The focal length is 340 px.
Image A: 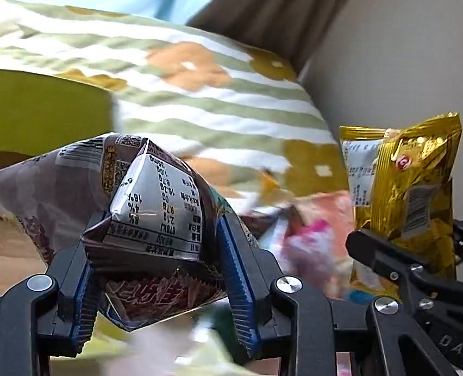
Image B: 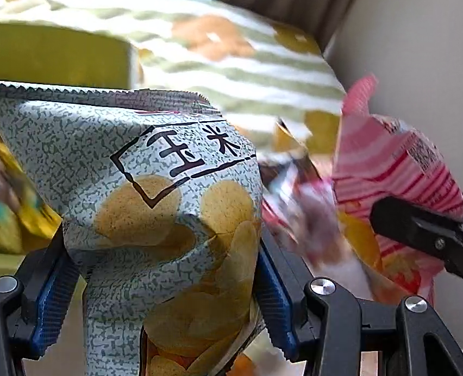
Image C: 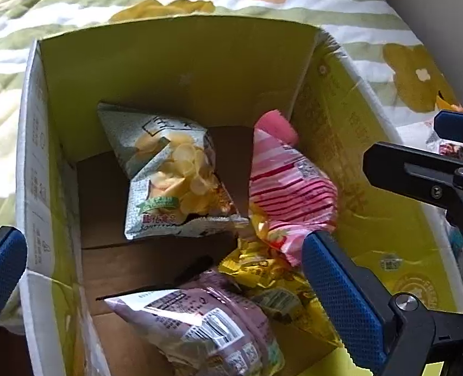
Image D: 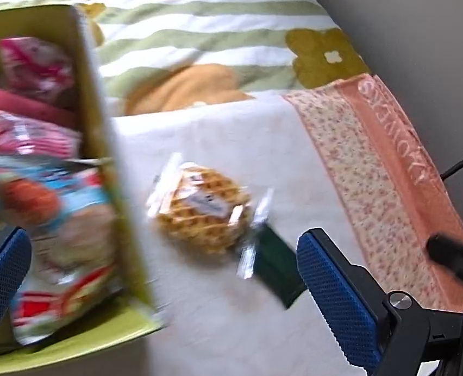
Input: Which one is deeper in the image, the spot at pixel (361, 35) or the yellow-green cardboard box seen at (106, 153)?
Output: the spot at pixel (361, 35)
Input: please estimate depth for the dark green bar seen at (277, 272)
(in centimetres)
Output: 35.5 centimeters
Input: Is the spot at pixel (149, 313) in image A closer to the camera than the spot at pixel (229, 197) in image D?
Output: yep
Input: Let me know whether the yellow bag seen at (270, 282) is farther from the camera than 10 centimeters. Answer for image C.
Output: yep
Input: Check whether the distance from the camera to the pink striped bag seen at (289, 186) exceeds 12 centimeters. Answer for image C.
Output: yep
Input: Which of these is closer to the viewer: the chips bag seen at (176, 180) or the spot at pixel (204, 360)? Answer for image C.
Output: the spot at pixel (204, 360)
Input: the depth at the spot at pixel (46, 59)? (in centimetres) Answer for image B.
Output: 39.2 centimeters
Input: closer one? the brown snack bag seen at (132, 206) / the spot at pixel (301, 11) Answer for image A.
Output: the brown snack bag seen at (132, 206)
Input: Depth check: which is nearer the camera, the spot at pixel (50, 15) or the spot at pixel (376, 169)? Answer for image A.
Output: the spot at pixel (376, 169)
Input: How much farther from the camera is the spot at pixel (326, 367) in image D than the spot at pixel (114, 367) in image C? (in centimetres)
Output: 9.0 centimeters
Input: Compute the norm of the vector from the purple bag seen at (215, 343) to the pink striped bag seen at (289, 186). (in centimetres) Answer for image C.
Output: 12.4 centimeters
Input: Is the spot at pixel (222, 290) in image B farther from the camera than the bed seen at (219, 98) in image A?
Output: nope
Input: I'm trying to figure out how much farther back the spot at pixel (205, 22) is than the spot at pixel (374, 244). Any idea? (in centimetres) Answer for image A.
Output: 116.1 centimeters
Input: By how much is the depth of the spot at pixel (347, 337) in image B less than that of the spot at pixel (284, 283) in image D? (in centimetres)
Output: 28.2 centimeters
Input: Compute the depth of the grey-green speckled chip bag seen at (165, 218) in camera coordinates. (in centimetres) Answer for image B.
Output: 8.1 centimeters
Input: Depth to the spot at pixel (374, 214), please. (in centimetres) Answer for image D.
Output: 43.1 centimeters
